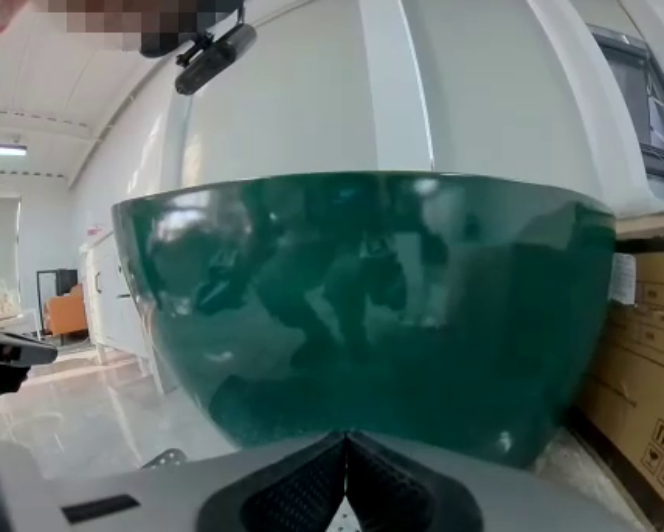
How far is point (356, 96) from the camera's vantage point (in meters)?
1.162

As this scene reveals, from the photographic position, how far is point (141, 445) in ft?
1.436

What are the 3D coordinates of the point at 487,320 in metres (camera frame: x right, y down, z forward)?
(0.198, 0.062, 0.258)

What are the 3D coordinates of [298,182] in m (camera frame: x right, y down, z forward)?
(-0.041, -0.103, 0.289)

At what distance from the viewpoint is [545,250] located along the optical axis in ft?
0.777

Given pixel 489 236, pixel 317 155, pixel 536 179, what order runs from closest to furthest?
pixel 489 236
pixel 536 179
pixel 317 155

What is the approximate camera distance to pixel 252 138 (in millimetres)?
1425

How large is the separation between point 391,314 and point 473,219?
15.0 cm

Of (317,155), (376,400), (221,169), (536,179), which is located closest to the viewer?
(376,400)

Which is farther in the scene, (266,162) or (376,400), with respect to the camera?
(266,162)

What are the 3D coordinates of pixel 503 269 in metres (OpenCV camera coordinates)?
(0.208, -0.004, 0.250)

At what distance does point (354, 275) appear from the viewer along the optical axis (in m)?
0.285

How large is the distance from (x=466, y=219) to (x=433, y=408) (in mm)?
260

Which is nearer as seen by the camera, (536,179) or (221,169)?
(536,179)

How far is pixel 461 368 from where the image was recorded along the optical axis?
0.268 metres

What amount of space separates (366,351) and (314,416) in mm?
153

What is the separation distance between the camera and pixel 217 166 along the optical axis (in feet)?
5.039

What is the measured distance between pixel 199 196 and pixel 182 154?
77.17 inches

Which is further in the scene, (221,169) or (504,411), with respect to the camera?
(221,169)

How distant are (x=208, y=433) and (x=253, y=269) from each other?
56.9 cm

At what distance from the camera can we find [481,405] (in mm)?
267

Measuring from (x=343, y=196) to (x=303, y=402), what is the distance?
30.4 centimetres

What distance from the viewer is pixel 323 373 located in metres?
0.311
